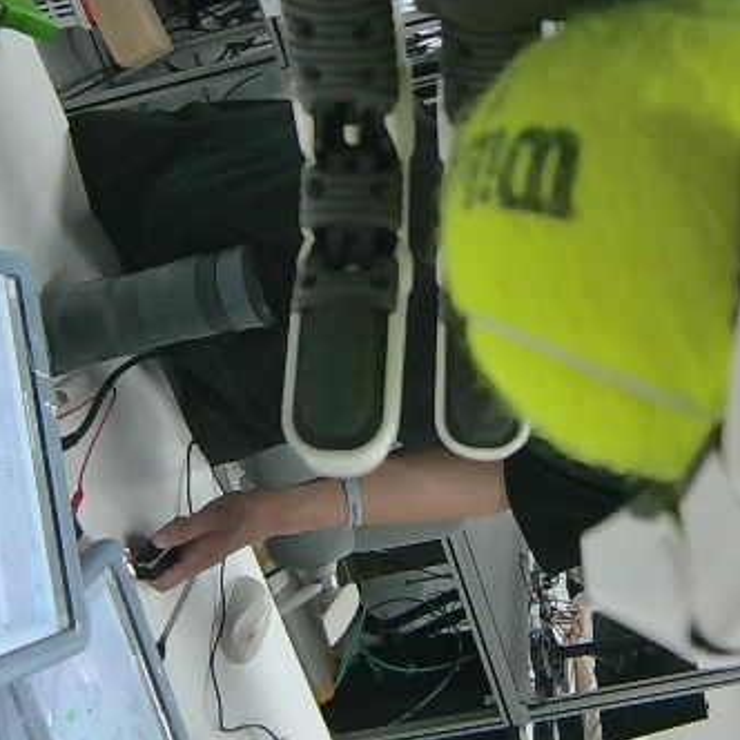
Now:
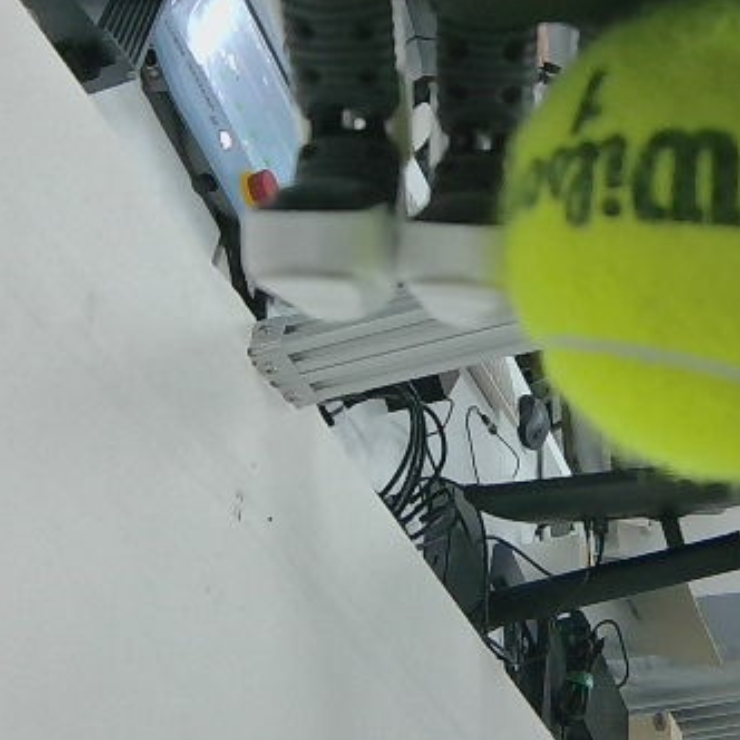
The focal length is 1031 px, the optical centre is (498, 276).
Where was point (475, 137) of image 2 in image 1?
moved
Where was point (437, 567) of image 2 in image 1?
out of view
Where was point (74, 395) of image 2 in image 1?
out of view
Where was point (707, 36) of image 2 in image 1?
moved
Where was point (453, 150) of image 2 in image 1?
moved
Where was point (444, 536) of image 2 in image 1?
out of view
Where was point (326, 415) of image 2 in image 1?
out of view
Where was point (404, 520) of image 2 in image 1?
out of view
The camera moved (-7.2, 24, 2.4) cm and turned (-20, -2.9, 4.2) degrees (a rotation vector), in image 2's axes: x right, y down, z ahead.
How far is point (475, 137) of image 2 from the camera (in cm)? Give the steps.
Same point in image 1: it moved, so can't triangulate
Estimated depth ≈ 16.0 cm
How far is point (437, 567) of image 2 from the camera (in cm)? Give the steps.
Same point in image 1: out of view, so can't triangulate
Estimated depth ≈ 94.8 cm
